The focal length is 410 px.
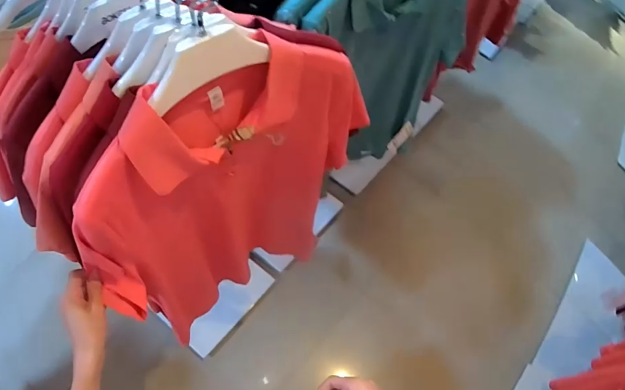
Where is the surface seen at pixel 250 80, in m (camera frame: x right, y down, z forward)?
(-0.070, -0.137, 0.469)

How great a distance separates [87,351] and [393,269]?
141.4 cm

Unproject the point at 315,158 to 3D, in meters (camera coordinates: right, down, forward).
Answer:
(0.005, -0.059, 0.661)

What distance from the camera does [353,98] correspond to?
0.580m

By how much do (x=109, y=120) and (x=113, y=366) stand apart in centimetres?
122.5

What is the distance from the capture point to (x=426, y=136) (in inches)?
90.25

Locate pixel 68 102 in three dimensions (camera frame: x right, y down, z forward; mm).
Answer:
(-273, -117, 404)

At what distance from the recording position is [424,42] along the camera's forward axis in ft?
2.660

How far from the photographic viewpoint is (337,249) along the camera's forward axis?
5.579 feet

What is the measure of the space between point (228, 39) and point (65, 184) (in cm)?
23.3

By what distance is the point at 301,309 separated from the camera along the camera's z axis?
1.554 meters

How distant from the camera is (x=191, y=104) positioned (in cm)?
42.6

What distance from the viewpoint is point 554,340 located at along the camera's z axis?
5.359 ft

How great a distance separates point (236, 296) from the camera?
60.71 inches

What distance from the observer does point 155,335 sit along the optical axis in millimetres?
1356
